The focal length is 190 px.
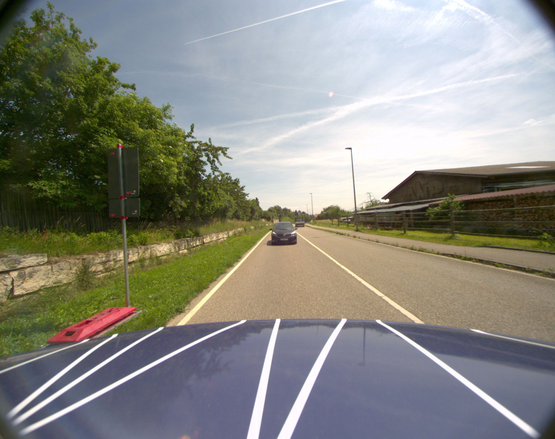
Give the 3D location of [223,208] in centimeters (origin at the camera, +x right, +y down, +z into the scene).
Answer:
(-564, -138, 2005)

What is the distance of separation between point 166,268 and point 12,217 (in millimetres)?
4281

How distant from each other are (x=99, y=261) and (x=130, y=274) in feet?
3.32

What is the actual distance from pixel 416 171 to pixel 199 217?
26047 mm

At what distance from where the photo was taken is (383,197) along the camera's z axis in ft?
109

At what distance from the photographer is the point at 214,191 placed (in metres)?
12.9

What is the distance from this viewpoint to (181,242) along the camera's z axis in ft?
32.2

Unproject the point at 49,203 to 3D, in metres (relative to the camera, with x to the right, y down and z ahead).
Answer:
(-7.32, -0.57, 6.23)

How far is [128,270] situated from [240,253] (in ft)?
15.1

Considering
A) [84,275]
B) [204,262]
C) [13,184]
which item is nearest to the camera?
[84,275]

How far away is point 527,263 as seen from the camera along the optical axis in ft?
17.7

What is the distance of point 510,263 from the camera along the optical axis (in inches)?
212

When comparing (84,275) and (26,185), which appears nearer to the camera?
(84,275)

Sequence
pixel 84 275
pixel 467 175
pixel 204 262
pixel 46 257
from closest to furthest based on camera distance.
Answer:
pixel 46 257 → pixel 84 275 → pixel 204 262 → pixel 467 175

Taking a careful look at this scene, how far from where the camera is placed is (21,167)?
5279mm

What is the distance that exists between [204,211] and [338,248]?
9468mm

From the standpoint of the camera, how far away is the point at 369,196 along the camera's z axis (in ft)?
151

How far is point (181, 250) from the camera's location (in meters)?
9.76

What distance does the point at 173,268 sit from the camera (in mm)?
7412

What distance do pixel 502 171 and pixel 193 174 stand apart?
25.8 m

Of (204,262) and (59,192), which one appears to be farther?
(204,262)

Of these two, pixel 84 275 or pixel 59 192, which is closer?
pixel 84 275

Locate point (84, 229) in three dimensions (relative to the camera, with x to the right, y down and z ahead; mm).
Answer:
(-7271, 296, 7309)
